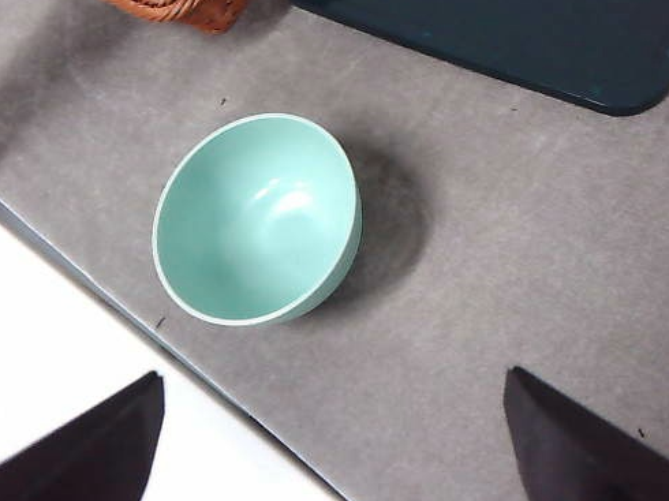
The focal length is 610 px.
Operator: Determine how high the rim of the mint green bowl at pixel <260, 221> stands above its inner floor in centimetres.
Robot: 5.4
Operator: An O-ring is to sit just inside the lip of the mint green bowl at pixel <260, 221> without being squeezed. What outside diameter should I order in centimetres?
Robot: 11.2
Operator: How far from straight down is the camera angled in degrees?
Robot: 28
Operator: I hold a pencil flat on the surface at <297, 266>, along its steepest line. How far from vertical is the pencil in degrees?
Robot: 82
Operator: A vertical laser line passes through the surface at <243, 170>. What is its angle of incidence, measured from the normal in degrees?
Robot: 67
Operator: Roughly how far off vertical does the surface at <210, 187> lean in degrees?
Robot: 16
